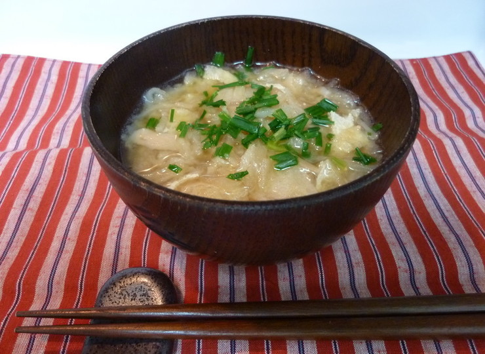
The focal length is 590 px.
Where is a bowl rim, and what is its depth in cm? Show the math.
Position in the image: (252, 204)
Opposite edges: (84, 125), (417, 133)
Apparent size = √((417 − 84)² + (133 − 125)²) = 333 px
True size ≈ 11.0 cm
Depth = focal length × true size / apparent size = 590 × 11.0 / 333 = 19.5 cm
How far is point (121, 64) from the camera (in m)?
0.251
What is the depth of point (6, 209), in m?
0.277
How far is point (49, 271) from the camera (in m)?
0.250
